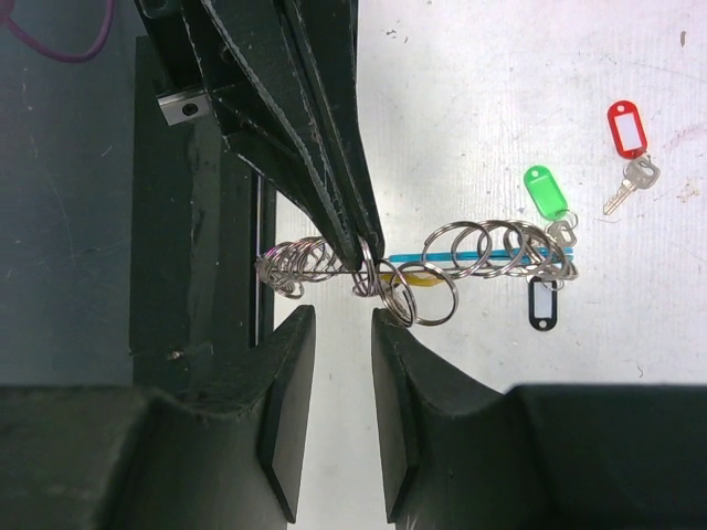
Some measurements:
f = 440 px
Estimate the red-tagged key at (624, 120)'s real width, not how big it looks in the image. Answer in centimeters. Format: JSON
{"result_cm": 2.4}
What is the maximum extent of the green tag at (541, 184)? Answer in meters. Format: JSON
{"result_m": 0.048}
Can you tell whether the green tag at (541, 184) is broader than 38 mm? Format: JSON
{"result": false}
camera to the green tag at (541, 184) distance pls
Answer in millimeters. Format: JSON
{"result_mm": 364}
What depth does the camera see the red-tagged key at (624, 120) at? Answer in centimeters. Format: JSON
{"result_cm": 35.4}
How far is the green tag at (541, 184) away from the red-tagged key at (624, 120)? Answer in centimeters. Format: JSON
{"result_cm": 8.3}
